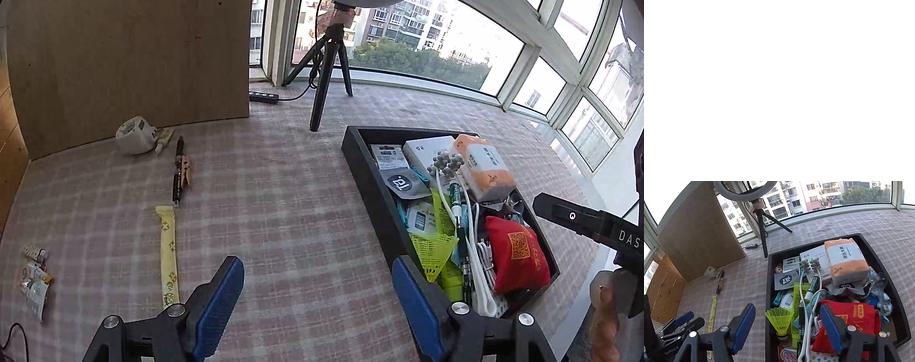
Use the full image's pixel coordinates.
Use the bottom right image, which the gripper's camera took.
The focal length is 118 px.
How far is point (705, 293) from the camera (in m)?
0.462
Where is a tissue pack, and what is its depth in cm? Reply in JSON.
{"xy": [848, 261], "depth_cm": 22.5}
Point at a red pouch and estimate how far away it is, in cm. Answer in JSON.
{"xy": [853, 319], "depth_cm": 16.0}
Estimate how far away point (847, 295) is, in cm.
21.8
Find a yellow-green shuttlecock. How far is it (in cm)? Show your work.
Position in the image: (780, 320)
Edge pixels: (772, 325), (794, 311)
Span in the image = sqrt((794 - 772)^2 + (325 - 311)^2) = 26 px
Real span: about 5.7 cm
Distance from the camera = focal length * real span / span in the image = 118 * 5.7 / 26 = 25.9 cm
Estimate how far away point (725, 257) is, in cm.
50.7
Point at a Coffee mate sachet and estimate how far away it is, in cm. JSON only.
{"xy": [788, 358], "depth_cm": 22.0}
